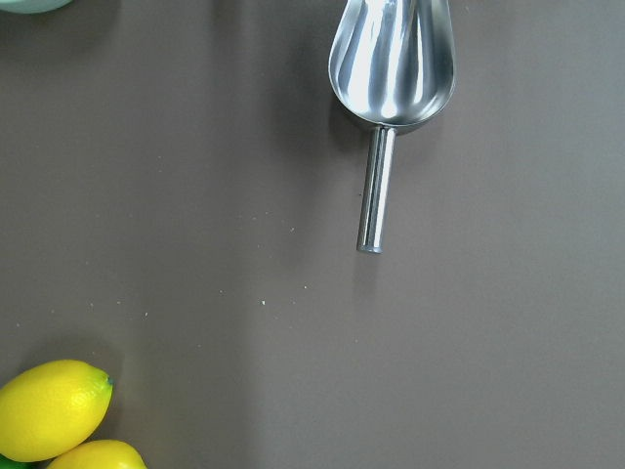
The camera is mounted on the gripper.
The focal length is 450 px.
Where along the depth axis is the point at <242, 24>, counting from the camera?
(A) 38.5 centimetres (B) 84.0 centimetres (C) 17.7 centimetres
(A) 38.5 centimetres
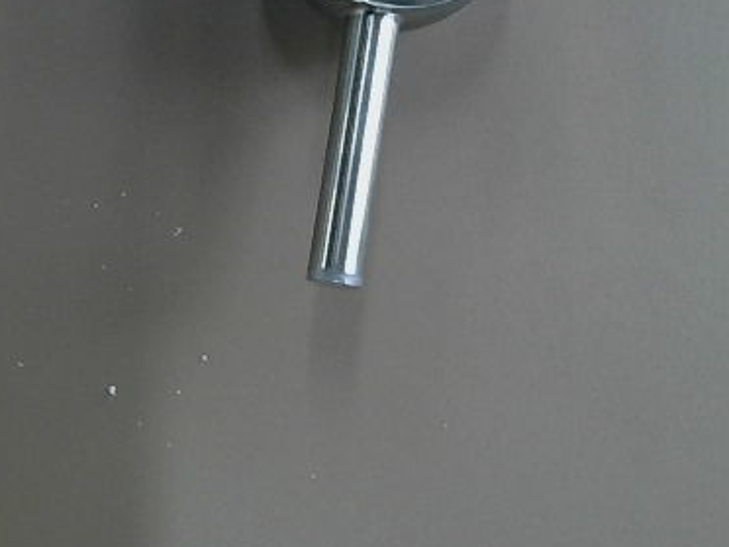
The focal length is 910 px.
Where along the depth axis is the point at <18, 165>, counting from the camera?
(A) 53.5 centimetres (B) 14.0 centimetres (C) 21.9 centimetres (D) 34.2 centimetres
(D) 34.2 centimetres
